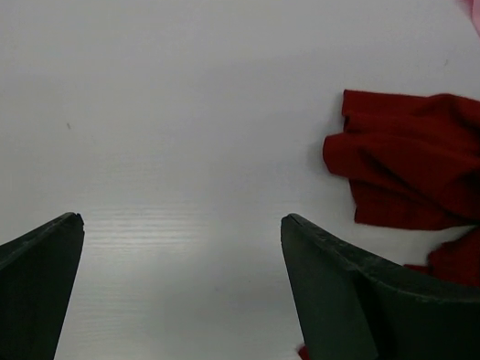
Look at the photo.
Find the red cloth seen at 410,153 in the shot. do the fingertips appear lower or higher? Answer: lower
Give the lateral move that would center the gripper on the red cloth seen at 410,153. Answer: right: 17.2 cm
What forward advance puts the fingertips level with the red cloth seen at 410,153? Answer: 10.8 cm
